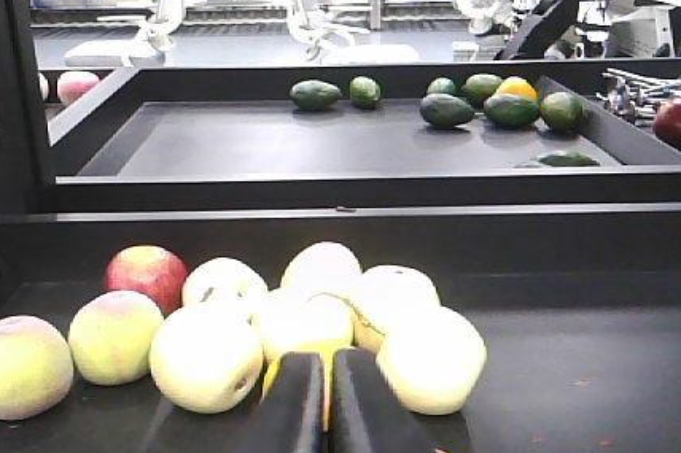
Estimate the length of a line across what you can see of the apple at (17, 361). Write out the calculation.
True size ~ 7.9 cm
Opposite edges: (10, 316), (27, 416)
Size in the image = sqrt((27 - 10)**2 + (416 - 316)**2) = 101 px
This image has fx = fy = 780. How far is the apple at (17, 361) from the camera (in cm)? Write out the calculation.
Distance from the camera = focal length * true size / size in the image = 780 * 7.9 / 101 = 61.0 cm
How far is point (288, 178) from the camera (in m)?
0.909
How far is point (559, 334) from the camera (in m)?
0.712
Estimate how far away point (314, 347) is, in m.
0.595
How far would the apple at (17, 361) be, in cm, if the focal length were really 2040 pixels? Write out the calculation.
Distance from the camera = focal length * true size / size in the image = 2040 * 7.9 / 101 = 159.6 cm
